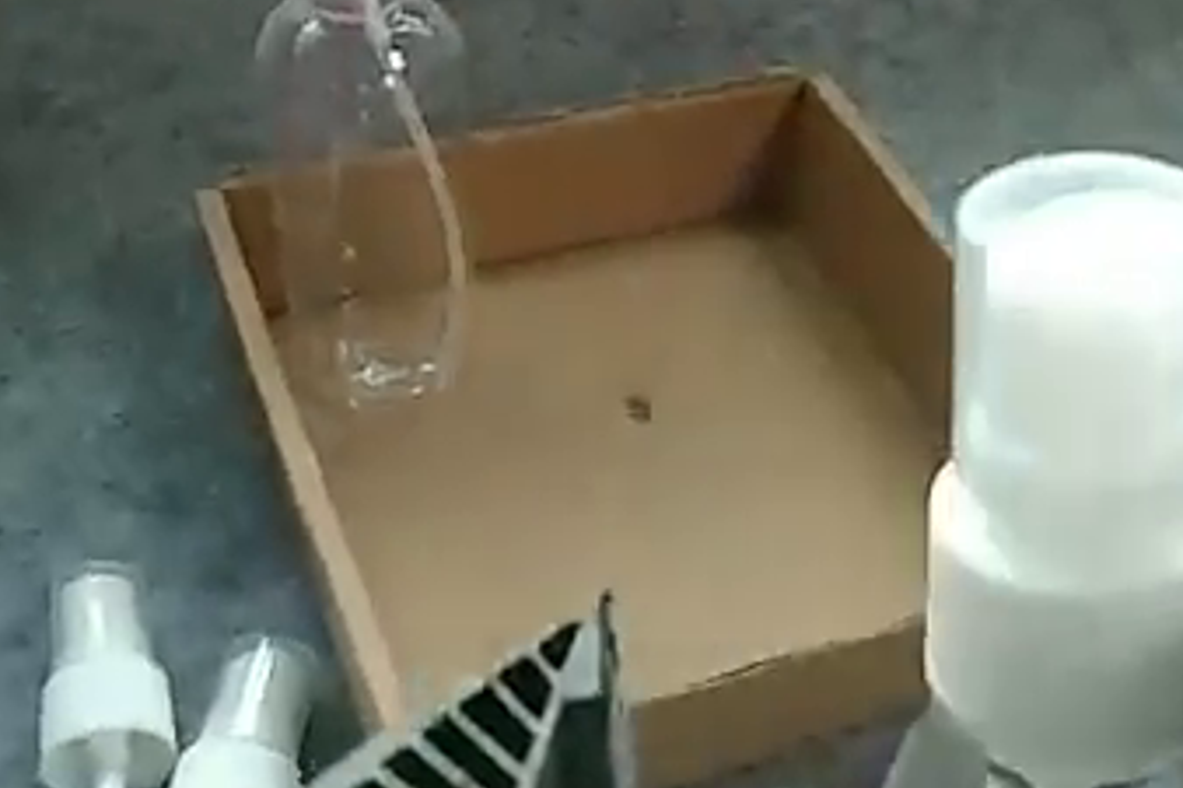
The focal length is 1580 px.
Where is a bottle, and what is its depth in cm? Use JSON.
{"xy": [362, 54], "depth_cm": 29.1}
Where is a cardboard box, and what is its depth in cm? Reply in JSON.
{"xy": [687, 422], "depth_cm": 34.9}
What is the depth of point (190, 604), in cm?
30.9
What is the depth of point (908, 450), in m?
0.349
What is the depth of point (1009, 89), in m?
0.437
